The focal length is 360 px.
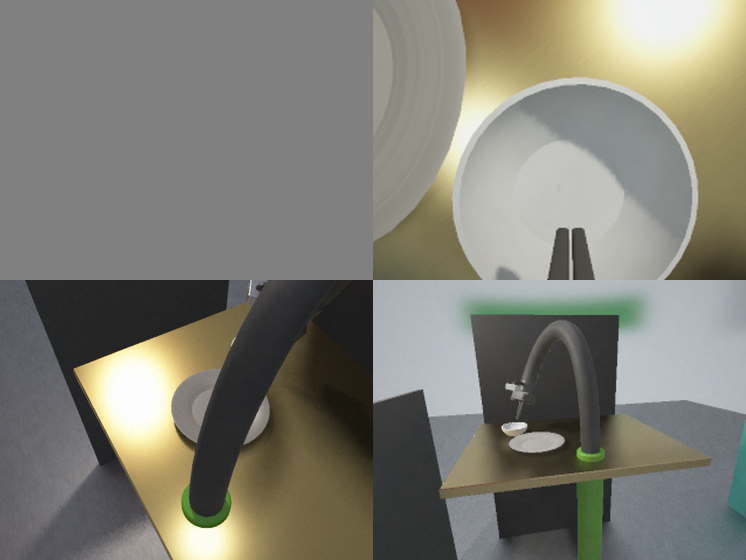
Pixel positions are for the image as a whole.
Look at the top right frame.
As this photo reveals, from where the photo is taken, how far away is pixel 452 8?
6.90 inches

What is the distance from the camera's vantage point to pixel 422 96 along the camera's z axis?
0.584 feet

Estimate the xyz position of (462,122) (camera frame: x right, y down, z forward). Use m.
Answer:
(-0.052, -0.009, 0.192)

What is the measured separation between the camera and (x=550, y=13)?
7.82 inches

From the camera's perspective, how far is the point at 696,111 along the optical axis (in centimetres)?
20.6

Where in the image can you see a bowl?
[571, 182]

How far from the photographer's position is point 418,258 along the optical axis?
7.36 inches

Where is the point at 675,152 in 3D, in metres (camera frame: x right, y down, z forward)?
(0.055, 0.007, 0.168)

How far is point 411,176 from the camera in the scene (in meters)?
0.173

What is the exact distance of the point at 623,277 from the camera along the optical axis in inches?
6.80

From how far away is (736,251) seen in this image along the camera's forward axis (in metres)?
0.207
